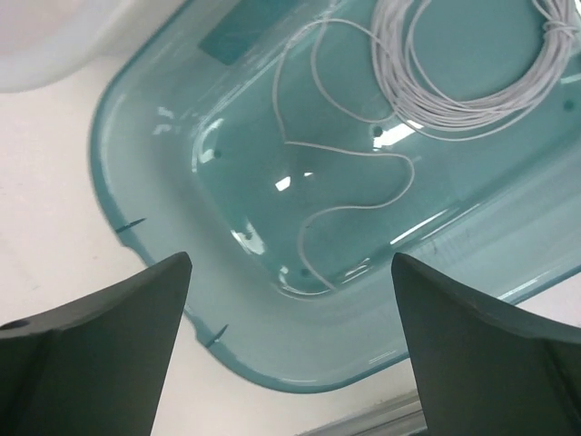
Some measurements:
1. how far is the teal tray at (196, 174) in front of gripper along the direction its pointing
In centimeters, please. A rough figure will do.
15 centimeters
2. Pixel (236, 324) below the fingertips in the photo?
yes
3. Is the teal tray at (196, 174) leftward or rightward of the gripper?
left
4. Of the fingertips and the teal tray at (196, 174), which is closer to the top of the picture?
the teal tray at (196, 174)
